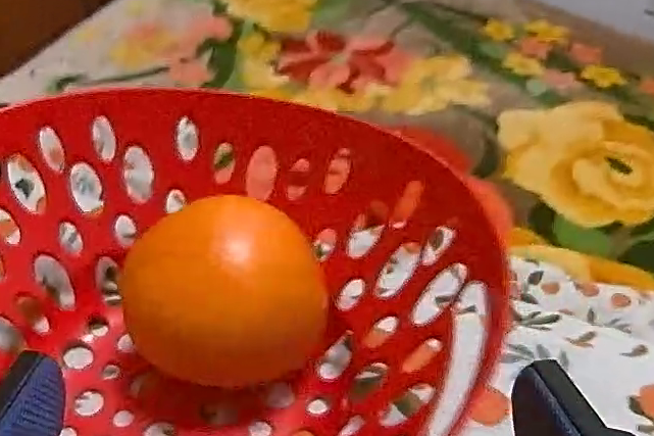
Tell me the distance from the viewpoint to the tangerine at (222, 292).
9.2 in
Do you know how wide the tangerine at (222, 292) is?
3.2 in
